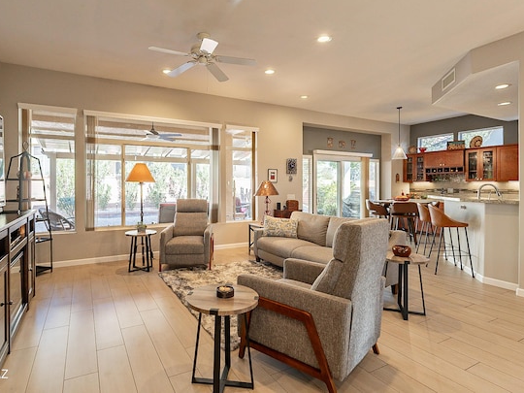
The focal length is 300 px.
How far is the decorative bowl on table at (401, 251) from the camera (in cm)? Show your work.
Opposite edges: (392, 251), (411, 251)
Actual span ~ 18.7 cm
Span in pixels = 411 - 392 = 19 px
Distance = focal length * actual span / span in pixels = 300 * 18.7 / 19 = 295.3 cm
